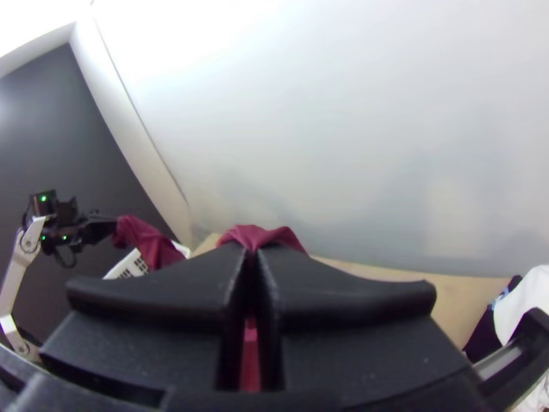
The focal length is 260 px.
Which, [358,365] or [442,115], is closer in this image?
[358,365]

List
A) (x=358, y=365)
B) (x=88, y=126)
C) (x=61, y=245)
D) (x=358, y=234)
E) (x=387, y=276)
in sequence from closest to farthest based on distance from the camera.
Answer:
(x=358, y=365), (x=61, y=245), (x=387, y=276), (x=358, y=234), (x=88, y=126)

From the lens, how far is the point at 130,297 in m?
0.04

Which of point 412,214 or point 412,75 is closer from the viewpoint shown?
point 412,75

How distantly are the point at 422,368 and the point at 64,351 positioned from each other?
57mm

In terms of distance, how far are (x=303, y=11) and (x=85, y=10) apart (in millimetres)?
1239

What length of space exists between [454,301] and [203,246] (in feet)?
2.95

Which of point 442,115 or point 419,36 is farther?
point 442,115

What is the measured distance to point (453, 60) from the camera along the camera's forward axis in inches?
13.99

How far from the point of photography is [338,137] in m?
0.63

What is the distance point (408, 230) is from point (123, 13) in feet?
4.23

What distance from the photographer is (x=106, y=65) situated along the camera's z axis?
994mm

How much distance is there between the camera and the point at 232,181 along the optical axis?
3.294 ft

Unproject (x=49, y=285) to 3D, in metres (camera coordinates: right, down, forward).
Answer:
(-1.510, 0.616, 1.236)

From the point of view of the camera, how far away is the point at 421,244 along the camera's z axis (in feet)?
2.26

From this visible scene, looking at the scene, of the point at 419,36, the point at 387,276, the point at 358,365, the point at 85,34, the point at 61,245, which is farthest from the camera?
the point at 85,34

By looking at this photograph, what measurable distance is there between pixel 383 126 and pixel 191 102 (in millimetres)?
648

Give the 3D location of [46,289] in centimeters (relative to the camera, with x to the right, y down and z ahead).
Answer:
(-153.3, 64.6, 121.7)

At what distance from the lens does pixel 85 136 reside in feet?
4.40

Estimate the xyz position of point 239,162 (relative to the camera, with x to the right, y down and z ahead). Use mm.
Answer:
(-124, -154, 908)

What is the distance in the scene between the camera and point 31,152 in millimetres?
1069

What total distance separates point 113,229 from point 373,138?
1.999ft

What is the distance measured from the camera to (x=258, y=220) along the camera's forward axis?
1.08 m
